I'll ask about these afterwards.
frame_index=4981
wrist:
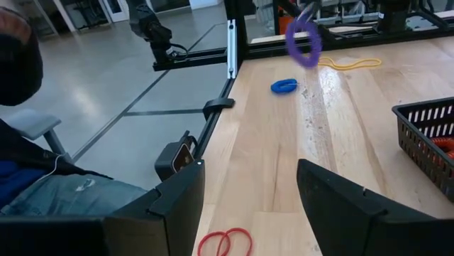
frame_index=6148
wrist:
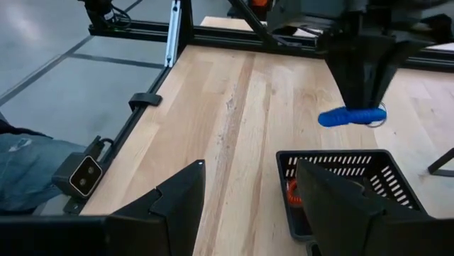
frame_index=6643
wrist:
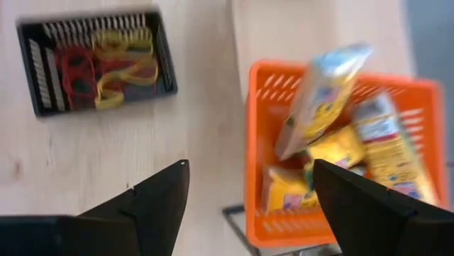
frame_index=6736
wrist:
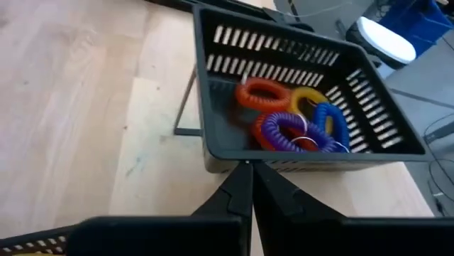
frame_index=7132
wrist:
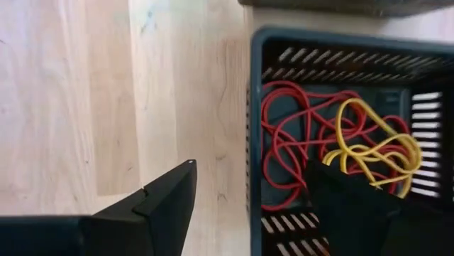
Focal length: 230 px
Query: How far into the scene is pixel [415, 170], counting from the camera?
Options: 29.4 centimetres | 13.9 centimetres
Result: 29.4 centimetres
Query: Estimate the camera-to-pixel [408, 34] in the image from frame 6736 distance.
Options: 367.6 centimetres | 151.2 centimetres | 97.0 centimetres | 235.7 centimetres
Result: 235.7 centimetres
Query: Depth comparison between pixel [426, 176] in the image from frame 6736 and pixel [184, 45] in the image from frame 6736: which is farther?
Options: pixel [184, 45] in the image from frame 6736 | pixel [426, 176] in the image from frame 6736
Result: pixel [426, 176] in the image from frame 6736
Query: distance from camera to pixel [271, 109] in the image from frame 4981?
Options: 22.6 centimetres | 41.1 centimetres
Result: 41.1 centimetres
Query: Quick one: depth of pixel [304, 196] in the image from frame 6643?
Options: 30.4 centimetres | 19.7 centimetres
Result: 19.7 centimetres
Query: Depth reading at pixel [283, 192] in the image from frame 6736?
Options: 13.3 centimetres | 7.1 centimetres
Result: 7.1 centimetres
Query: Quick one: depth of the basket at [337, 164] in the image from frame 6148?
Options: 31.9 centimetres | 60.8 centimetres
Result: 31.9 centimetres
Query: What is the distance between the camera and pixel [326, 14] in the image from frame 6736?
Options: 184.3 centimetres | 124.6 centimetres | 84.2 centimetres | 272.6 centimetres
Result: 272.6 centimetres
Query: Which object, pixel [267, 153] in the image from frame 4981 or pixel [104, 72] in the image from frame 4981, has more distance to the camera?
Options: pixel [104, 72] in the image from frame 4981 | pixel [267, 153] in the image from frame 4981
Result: pixel [104, 72] in the image from frame 4981
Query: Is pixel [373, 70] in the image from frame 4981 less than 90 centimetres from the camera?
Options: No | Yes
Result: Yes
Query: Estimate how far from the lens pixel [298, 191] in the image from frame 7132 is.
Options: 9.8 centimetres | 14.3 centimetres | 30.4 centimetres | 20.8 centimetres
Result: 30.4 centimetres
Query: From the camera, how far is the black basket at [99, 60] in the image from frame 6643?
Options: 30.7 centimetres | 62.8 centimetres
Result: 30.7 centimetres
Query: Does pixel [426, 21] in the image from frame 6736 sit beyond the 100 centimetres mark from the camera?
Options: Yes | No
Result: Yes
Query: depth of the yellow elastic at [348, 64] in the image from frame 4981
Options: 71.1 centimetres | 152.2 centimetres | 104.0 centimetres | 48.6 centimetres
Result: 48.6 centimetres
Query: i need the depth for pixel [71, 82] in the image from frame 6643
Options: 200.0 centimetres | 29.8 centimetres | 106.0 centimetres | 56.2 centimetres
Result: 29.8 centimetres
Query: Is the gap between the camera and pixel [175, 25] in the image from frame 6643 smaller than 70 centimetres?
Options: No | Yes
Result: Yes
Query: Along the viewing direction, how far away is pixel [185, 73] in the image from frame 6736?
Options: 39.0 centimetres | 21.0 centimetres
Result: 39.0 centimetres
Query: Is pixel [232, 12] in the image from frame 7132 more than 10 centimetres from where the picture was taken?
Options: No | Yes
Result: Yes
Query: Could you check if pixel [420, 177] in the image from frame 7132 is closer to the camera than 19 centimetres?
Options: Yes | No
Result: No
